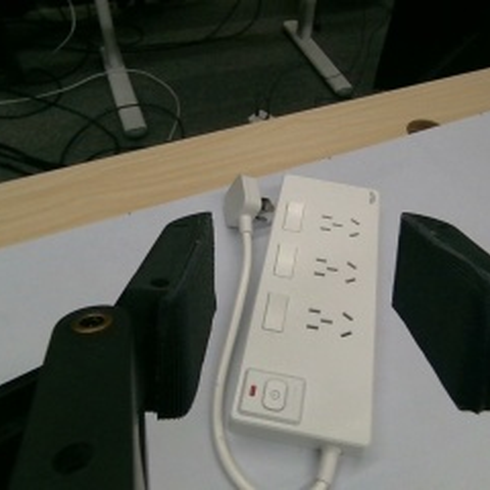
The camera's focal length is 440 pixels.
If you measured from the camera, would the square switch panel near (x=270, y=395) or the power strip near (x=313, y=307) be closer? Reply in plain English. It's the square switch panel.
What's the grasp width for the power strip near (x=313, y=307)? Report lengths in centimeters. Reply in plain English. Just about 8.5cm.
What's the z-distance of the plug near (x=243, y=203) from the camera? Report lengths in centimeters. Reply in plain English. Somewhere near 35.4cm.
